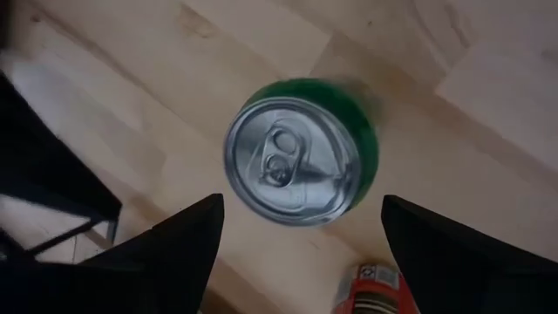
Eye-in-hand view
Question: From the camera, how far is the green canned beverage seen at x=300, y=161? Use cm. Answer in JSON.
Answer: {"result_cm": 10.0}

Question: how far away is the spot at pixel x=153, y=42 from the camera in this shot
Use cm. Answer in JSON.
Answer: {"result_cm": 25.9}

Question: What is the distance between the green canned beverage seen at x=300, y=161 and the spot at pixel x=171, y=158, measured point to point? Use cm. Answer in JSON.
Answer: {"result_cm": 22.6}

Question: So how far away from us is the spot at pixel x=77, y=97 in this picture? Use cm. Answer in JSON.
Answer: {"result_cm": 31.8}

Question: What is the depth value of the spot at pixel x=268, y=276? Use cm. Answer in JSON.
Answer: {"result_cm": 28.8}

